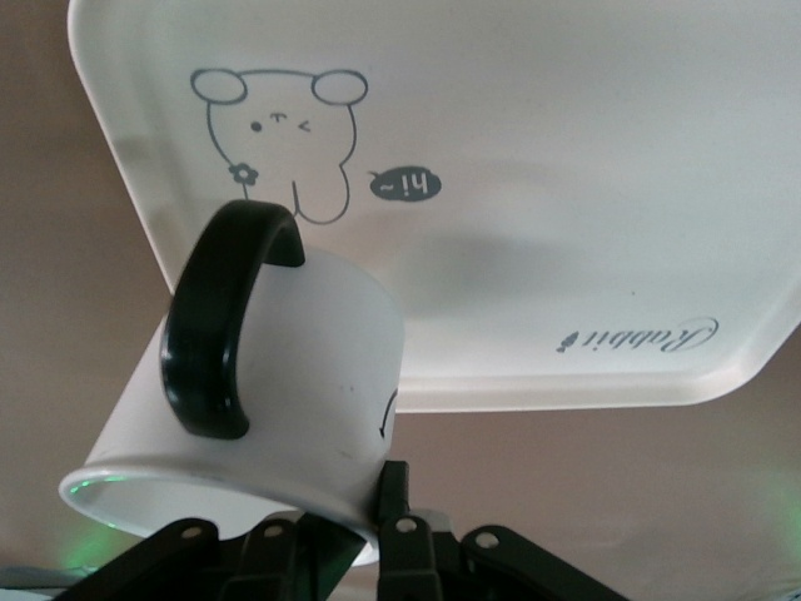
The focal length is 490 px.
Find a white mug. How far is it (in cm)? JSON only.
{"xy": [254, 412], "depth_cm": 11.9}
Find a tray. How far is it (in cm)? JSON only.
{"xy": [566, 178], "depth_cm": 19.4}
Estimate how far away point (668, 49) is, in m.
0.162
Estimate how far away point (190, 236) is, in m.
0.205
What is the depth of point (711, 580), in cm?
56.3
